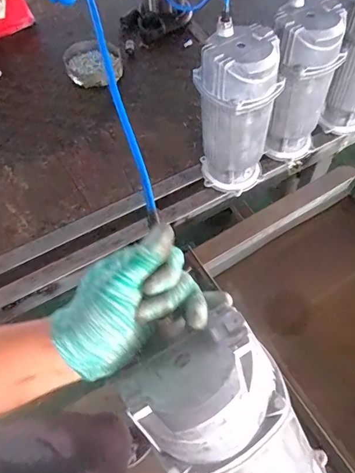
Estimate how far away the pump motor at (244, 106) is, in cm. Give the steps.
Edges: (231, 20), (231, 191)
Physical span ≈ 31.6 cm
Span in pixels = 191 − 20 = 171 px
Focal length ≈ 380 px
Distance = focal length × physical span ÷ span in pixels = 380 × 31.6 ÷ 171 = 70.2 cm
